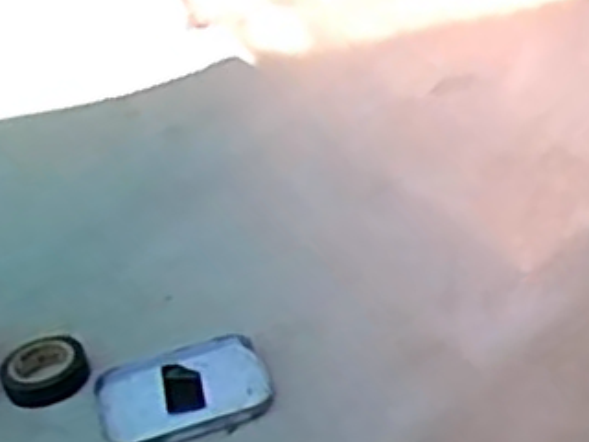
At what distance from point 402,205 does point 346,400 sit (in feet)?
0.703

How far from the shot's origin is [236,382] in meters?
0.722

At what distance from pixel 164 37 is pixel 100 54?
0.115 m

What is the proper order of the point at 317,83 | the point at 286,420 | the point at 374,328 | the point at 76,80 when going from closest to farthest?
1. the point at 286,420
2. the point at 374,328
3. the point at 317,83
4. the point at 76,80

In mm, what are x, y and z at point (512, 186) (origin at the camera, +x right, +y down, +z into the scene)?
(171, -27, 880)

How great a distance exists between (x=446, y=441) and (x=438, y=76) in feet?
1.546

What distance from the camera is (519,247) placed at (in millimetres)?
817

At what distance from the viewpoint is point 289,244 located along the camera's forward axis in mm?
847

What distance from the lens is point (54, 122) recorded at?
1.033 m

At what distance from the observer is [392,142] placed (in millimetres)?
947

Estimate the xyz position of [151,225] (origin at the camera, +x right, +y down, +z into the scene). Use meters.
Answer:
(-0.116, 0.004, 0.931)

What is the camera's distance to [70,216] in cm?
94.3

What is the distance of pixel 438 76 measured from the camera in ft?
3.457

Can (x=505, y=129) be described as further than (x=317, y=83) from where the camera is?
No

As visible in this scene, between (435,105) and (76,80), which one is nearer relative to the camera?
(435,105)

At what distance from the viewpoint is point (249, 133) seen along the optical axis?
1016 mm

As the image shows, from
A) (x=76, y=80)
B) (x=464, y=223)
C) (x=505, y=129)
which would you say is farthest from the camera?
(x=76, y=80)

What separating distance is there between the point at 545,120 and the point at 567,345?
28.0 cm

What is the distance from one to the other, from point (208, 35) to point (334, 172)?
1.040 feet

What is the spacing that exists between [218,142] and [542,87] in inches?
11.48

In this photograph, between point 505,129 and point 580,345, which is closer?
point 580,345

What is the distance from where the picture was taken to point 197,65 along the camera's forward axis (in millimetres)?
1136

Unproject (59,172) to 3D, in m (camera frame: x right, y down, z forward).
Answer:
(-0.200, -0.042, 0.977)
